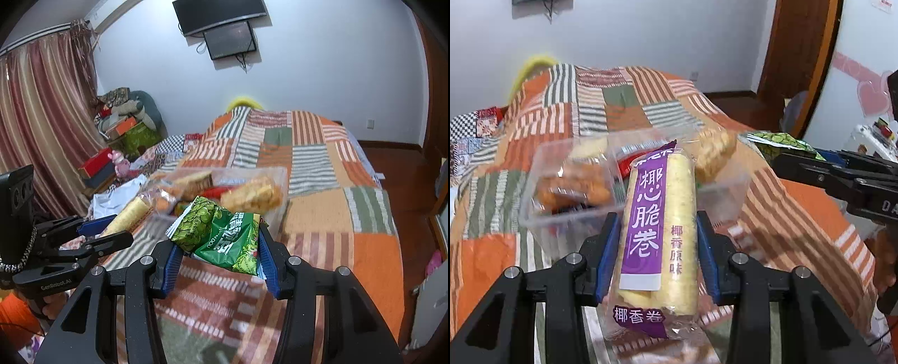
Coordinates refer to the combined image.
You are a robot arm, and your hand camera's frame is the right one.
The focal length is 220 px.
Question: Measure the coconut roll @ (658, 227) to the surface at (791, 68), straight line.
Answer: 219.7 centimetres.

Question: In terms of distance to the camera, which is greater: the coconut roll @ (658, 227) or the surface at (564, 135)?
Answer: The surface at (564, 135).

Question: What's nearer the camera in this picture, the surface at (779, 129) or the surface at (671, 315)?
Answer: The surface at (671, 315).

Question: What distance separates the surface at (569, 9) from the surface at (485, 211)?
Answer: 136.9 centimetres.

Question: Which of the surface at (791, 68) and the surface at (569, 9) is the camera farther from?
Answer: The surface at (791, 68).

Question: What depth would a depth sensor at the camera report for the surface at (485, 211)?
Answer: 23.2 centimetres.

